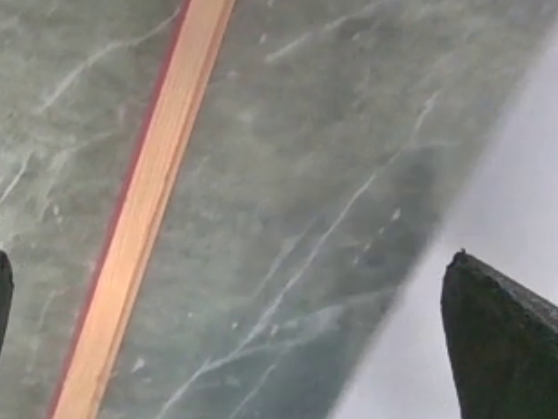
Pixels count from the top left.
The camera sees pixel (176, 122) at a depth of 13.2 in.
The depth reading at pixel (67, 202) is 13.6 in.
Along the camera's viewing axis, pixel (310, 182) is 14.8 in out.
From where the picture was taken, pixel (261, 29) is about 13.9 in away.
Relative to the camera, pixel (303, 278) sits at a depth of 15.2 in.
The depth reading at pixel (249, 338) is 15.1 in.
